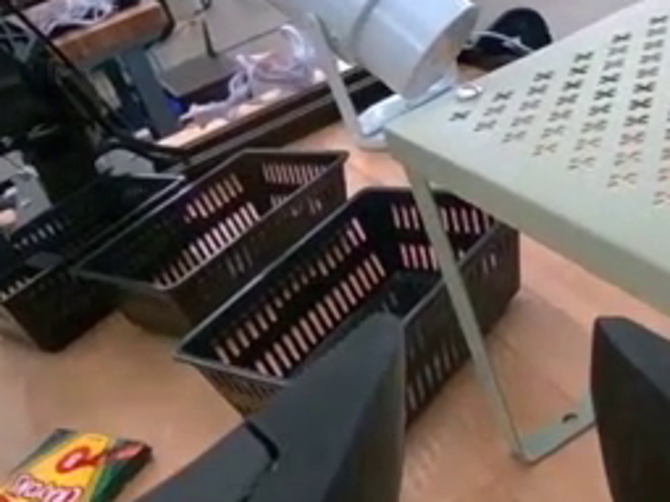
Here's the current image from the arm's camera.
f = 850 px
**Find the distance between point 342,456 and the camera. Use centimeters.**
6.9 cm

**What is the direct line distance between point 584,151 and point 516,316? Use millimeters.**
224 mm

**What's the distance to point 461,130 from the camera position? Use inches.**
9.8 in

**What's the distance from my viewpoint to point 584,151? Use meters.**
0.211 m

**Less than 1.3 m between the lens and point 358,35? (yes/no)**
yes

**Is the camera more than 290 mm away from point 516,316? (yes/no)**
yes

